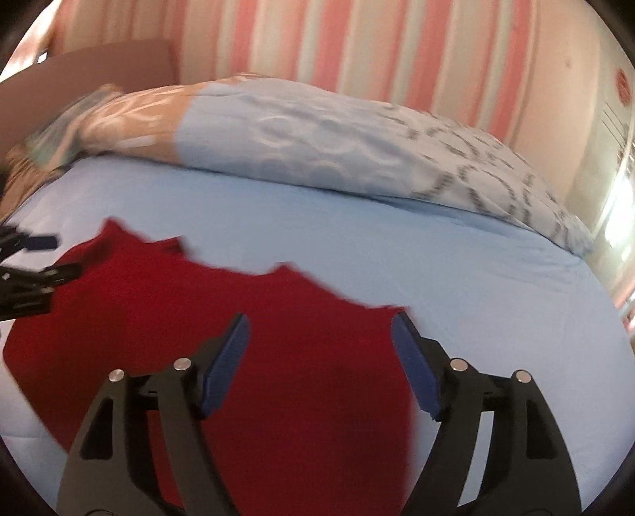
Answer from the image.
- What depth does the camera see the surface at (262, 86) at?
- Around 51.6cm.
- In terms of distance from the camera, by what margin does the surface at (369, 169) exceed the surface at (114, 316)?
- Around 23.7cm.
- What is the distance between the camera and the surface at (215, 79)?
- Around 112.8cm.
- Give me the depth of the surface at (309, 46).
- Around 95.7cm.
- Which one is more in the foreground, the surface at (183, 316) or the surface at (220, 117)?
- The surface at (183, 316).
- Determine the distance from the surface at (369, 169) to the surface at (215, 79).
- Around 136.6cm.
